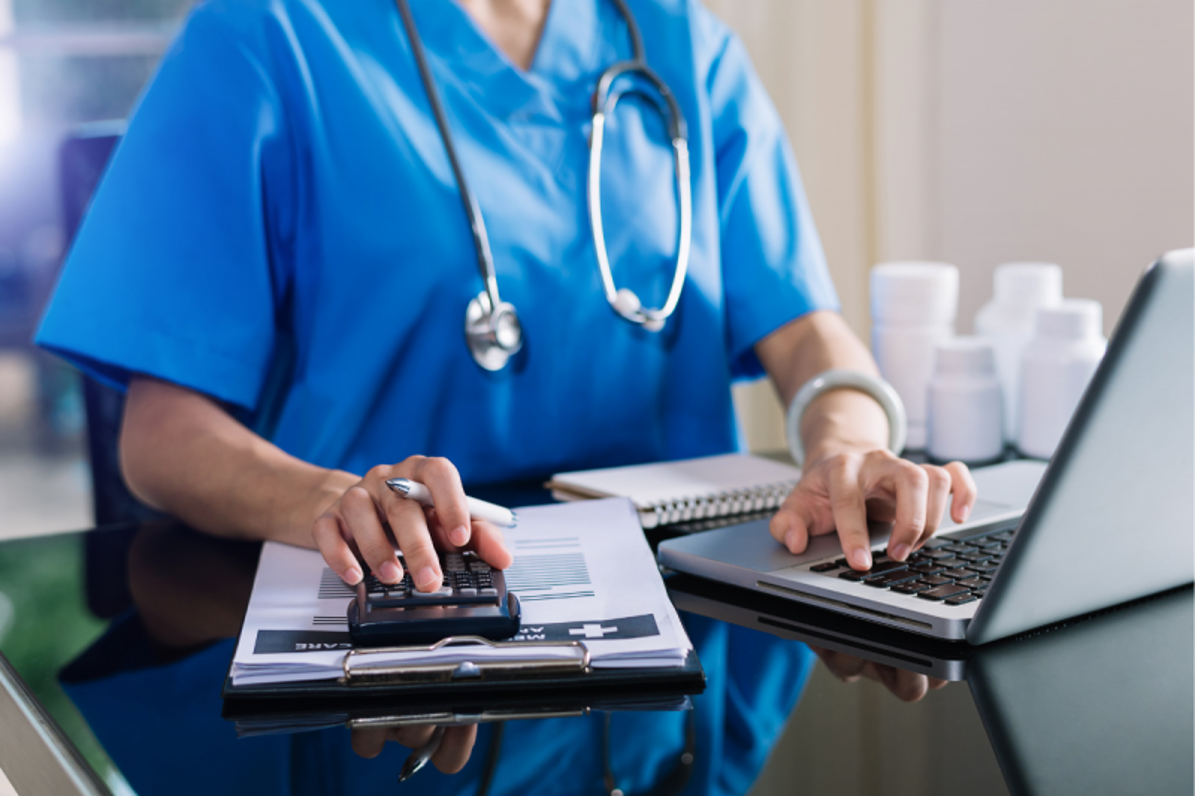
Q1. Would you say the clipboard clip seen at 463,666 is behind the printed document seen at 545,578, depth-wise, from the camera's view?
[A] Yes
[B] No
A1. [B] No

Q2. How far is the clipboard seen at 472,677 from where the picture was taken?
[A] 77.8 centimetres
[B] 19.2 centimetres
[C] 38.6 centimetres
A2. [A] 77.8 centimetres

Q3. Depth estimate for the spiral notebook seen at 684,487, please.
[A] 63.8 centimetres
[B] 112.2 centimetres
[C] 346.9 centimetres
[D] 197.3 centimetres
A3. [B] 112.2 centimetres

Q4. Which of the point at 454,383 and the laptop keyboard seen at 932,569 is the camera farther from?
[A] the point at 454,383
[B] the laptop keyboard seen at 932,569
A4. [A] the point at 454,383

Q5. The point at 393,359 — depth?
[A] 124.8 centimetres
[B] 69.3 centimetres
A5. [A] 124.8 centimetres

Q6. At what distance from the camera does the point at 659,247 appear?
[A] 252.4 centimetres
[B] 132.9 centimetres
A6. [B] 132.9 centimetres

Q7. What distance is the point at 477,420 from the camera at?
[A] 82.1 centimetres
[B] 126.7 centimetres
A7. [B] 126.7 centimetres

